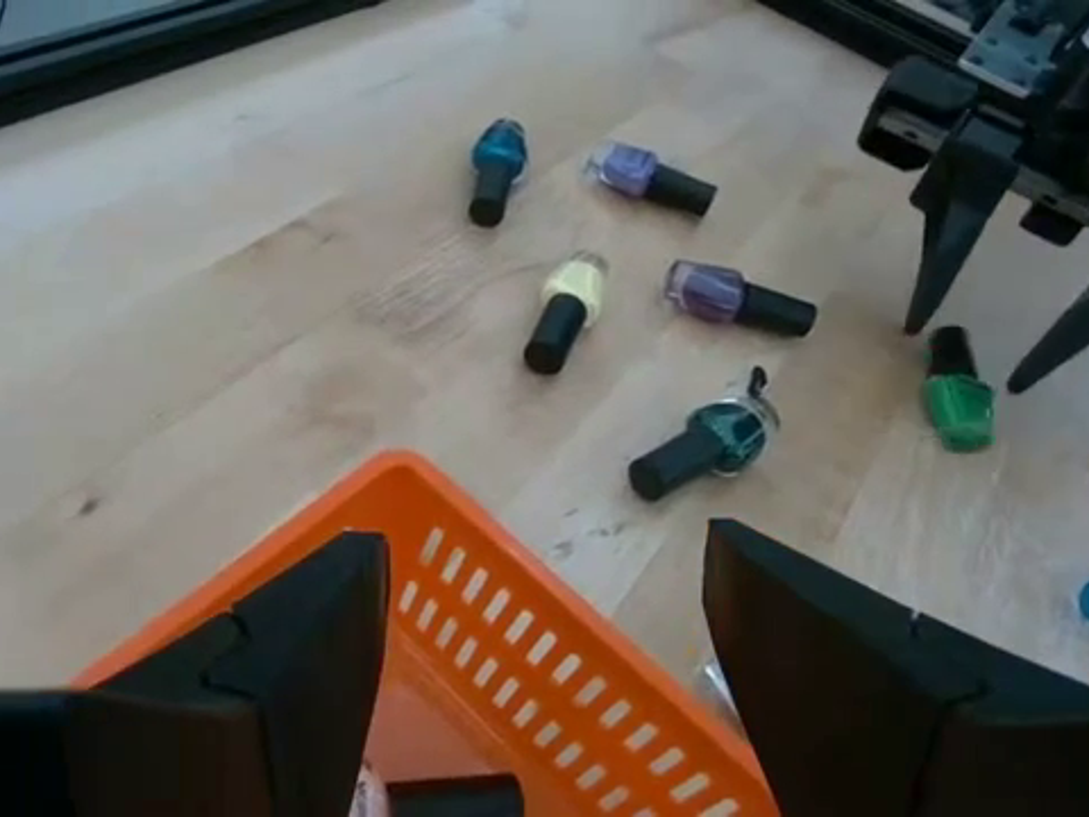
Input: A mislabeled point sits on the green nail polish bottle at (956, 393) although it was supposed to mark the purple nail polish bottle at (708, 291). Is the mistake an offset to the left or right?
Output: right
Input: If the camera wanted to lean toward the purple nail polish bottle at (708, 291), which way would it lean, right or left?
Output: right
Input: A puck slides from the green nail polish bottle at (956, 393) horizontally toward the right border of the image. Will it go over the image's central vertical line?
Output: no
